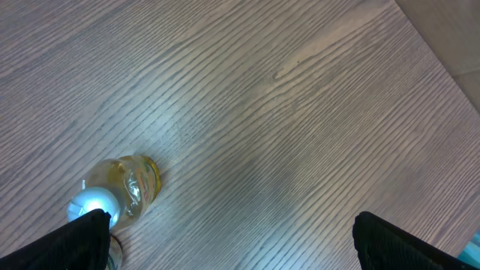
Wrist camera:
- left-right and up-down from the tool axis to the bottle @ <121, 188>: 8.8 centimeters left, 4.1 centimeters down.
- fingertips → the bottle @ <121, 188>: 12.3 centimeters.
